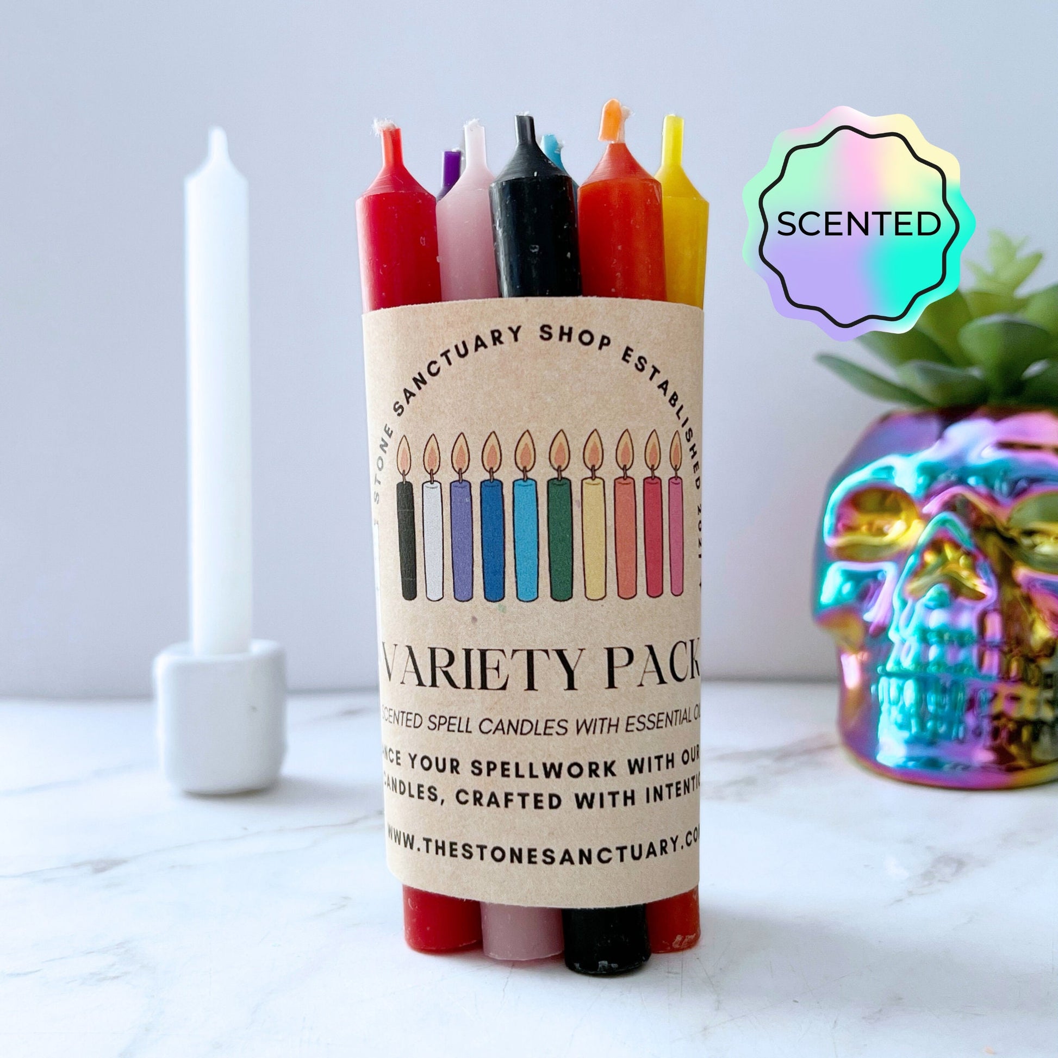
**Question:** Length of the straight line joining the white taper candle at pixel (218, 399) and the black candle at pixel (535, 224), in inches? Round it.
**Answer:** 4

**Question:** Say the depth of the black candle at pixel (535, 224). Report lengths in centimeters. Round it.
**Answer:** 19

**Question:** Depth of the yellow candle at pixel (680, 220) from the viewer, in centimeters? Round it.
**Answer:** 20

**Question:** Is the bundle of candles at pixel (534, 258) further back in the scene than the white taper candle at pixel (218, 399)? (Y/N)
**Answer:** N

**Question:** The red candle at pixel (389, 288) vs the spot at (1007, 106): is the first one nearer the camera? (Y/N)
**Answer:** Y

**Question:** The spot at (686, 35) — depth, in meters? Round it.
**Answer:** 0.35

